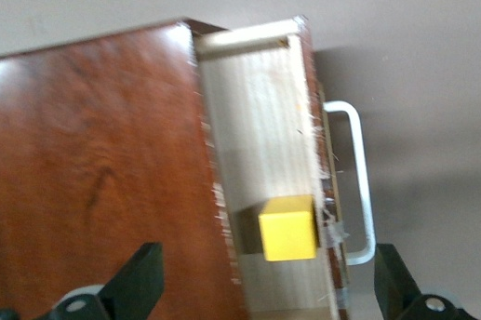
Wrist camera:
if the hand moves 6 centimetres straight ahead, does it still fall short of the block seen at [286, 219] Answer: yes
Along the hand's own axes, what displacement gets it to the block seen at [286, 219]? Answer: right: 0.5 centimetres; down: 4.1 centimetres; forward: 14.7 centimetres
